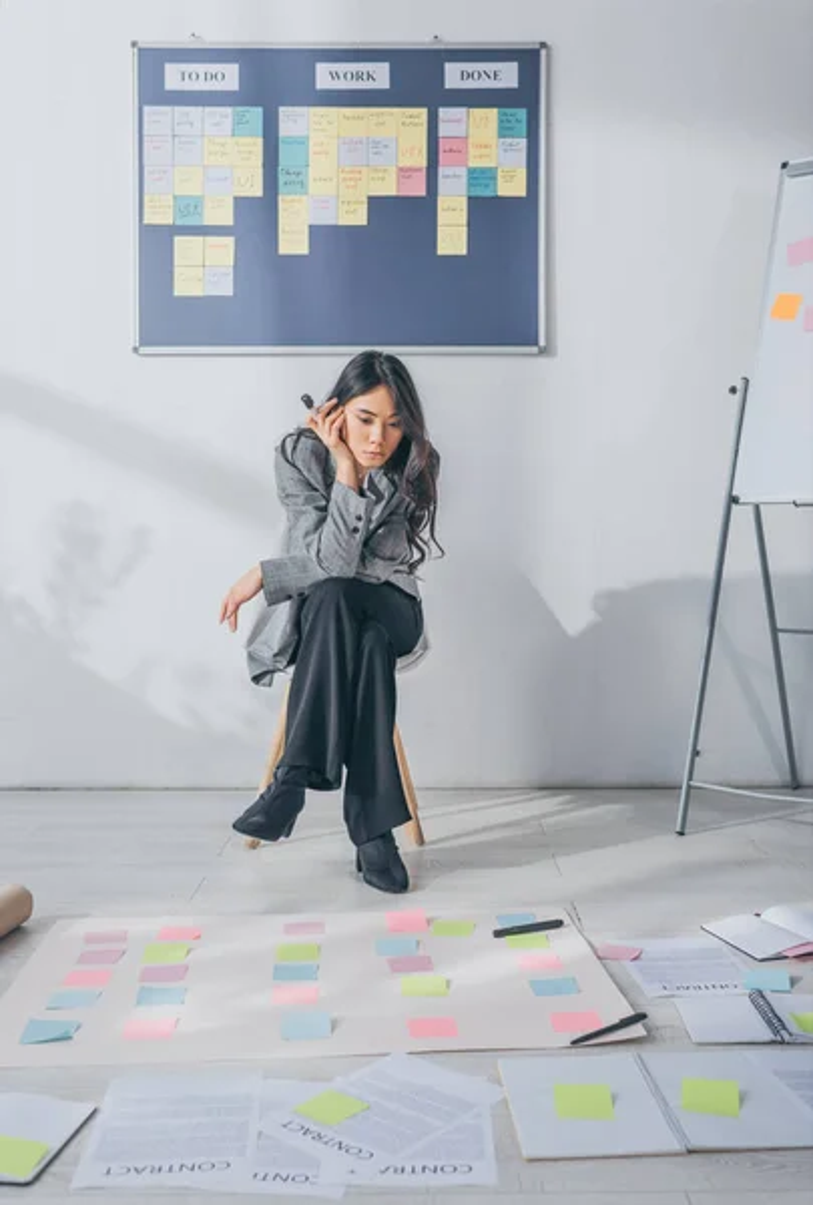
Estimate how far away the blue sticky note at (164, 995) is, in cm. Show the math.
Edges: (136, 996), (185, 995)
Physical size ~ 6.7 cm
Apparent size = sqrt((185 - 136)**2 + (996 - 995)**2) = 49 px
Focal length ~ 1300 px
Depth = focal length * physical size / apparent size = 1300 * 6.7 / 49 = 177.8 cm
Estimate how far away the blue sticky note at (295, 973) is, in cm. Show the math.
Edges: (272, 972), (318, 971)
Physical size ~ 6.6 cm
Apparent size = sqrt((318 - 272)**2 + (972 - 971)**2) = 46 px
Depth = focal length * physical size / apparent size = 1300 * 6.6 / 46 = 186.5 cm
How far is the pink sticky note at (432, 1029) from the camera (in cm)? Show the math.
Edges: (407, 1028), (457, 1027)
Physical size ~ 6.3 cm
Apparent size = sqrt((457 - 407)**2 + (1028 - 1027)**2) = 50 px
Depth = focal length * physical size / apparent size = 1300 * 6.3 / 50 = 163.8 cm
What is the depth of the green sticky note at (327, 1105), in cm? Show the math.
Edges: (295, 1110), (368, 1106)
Physical size ~ 8.0 cm
Apparent size = sqrt((368 - 295)**2 + (1110 - 1106)**2) = 73 px
Depth = focal length * physical size / apparent size = 1300 * 8.0 / 73 = 142.5 cm
